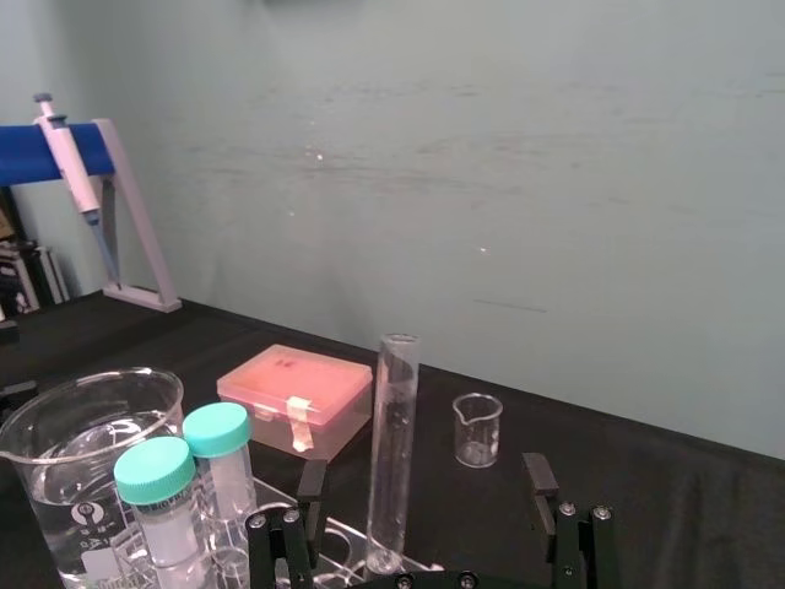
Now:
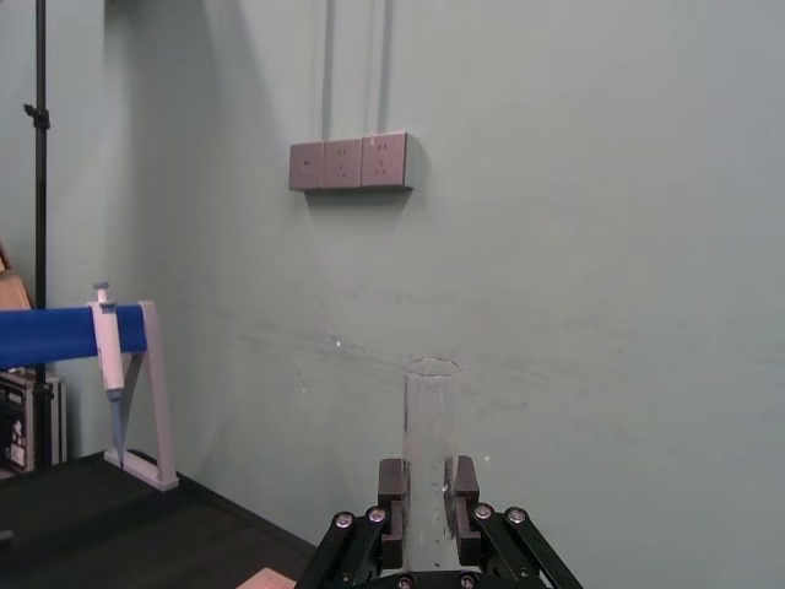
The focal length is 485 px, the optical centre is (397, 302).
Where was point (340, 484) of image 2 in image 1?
[342, 300]
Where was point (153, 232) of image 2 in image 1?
[97, 65]
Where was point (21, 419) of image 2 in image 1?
[20, 289]
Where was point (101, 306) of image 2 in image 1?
[49, 120]
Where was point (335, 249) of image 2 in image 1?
[301, 48]
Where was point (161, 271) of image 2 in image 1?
[117, 111]
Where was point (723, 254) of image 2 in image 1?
out of view
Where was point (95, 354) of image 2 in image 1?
[58, 176]
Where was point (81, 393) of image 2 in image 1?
[72, 258]
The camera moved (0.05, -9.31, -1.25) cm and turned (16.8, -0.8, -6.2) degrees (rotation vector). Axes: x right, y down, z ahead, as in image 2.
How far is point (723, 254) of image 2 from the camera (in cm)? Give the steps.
Match in image 1: out of view, so can't triangulate
Depth by eye ≈ 59.1 cm
